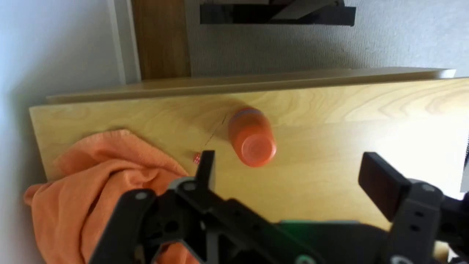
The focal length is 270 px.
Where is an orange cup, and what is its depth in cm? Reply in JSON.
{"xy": [250, 130], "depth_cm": 39.0}
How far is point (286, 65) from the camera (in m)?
1.233
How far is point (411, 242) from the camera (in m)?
0.077
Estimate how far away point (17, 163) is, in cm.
50.9
